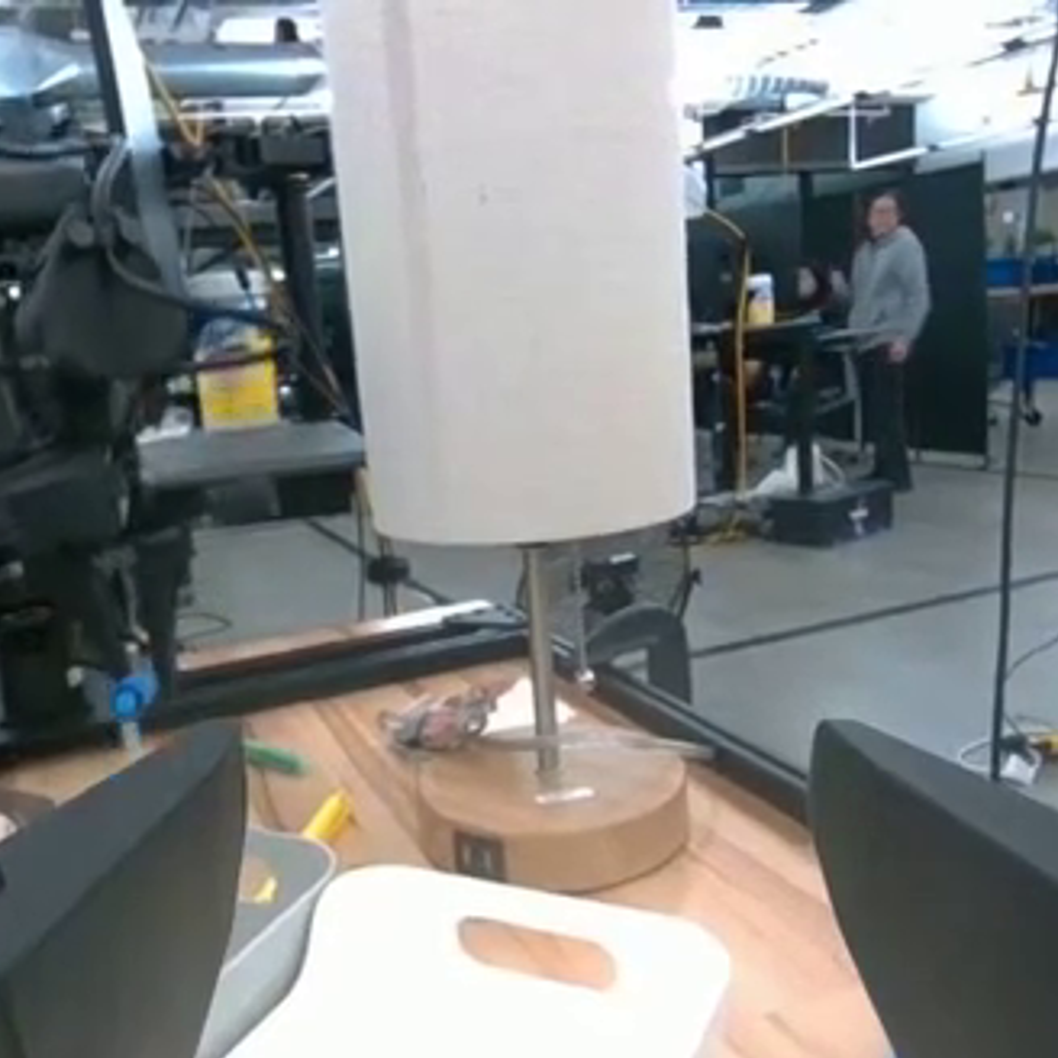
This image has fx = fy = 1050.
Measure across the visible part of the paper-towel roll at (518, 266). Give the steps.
Real size ≈ 13.7 cm
Opposite edges: (349, 277), (681, 256)
Apparent size = √((681 - 349)² + (277 - 256)²) = 333 px
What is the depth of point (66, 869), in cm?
7.1
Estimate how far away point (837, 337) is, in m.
4.668
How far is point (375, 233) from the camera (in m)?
0.418
